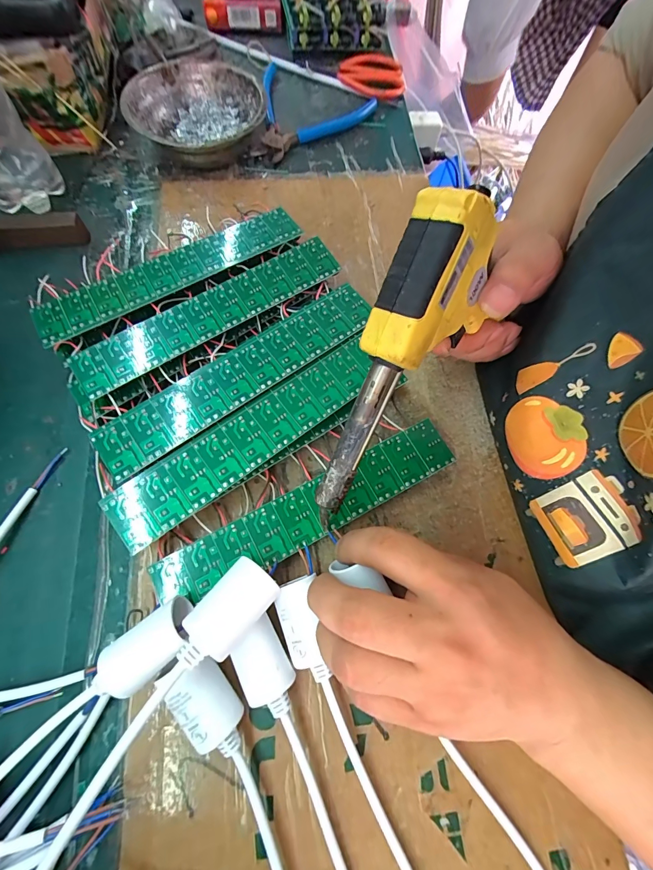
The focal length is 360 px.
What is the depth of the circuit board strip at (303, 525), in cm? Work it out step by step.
Opposite edges: (156, 597), (445, 442)
Physical size ~ 21.6 cm
Apparent size = sqrt((445 - 156)**2 + (597 - 442)**2) = 328 px
Distance from the camera = focal length * physical size / apparent size = 360 * 21.6 / 328 = 23.7 cm
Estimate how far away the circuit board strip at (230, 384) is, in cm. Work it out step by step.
Opposite edges: (102, 460), (361, 296)
Physical size ~ 20.7 cm
Apparent size = sqrt((361 - 102)**2 + (460 - 296)**2) = 307 px
Distance from the camera = focal length * physical size / apparent size = 360 * 20.7 / 307 = 24.3 cm
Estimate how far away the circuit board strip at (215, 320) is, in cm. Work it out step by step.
Opposite edges: (72, 384), (331, 255)
Physical size ~ 22.1 cm
Apparent size = sqrt((331 - 72)**2 + (384 - 255)**2) = 289 px
Distance from the camera = focal length * physical size / apparent size = 360 * 22.1 / 289 = 27.5 cm
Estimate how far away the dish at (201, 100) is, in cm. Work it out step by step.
Opposite edges: (119, 106), (265, 106)
Physical size ~ 14.0 cm
Apparent size = 265 - 119 = 146 px
Distance from the camera = focal length * physical size / apparent size = 360 * 14.0 / 146 = 34.5 cm
